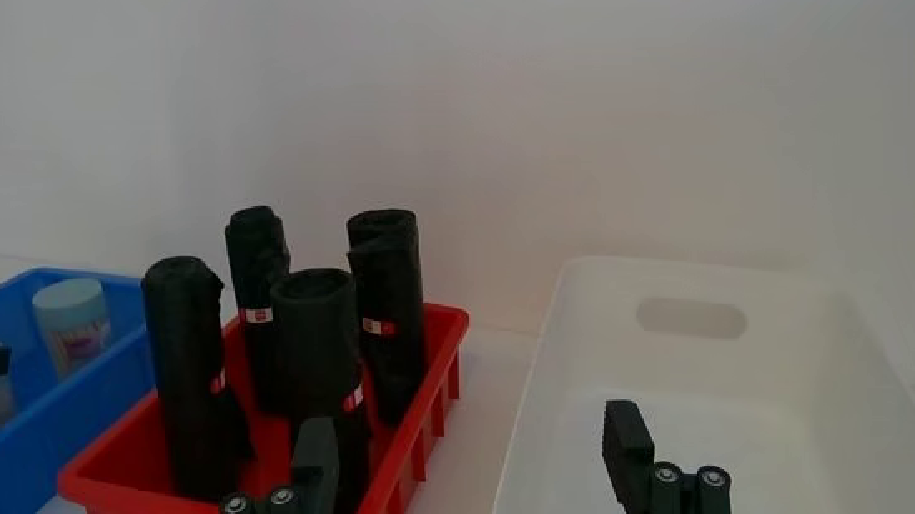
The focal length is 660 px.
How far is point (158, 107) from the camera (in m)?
0.63
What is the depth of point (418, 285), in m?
0.46
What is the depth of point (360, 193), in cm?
61.0
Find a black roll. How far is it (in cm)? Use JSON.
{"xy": [385, 250], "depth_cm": 42.5}
